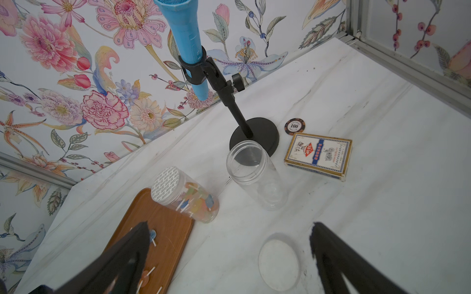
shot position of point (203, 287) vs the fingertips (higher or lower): Lower.
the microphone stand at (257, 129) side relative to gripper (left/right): Right.
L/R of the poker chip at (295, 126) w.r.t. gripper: Right.
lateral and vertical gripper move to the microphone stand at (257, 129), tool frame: 0.057 m right, 0.050 m down.
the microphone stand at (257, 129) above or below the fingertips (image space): Above.
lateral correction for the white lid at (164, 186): Left.
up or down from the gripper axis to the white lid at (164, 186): Down.
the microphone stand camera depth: 0.358 m.
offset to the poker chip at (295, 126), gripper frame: 0.130 m right, 0.036 m down, 0.251 m forward.
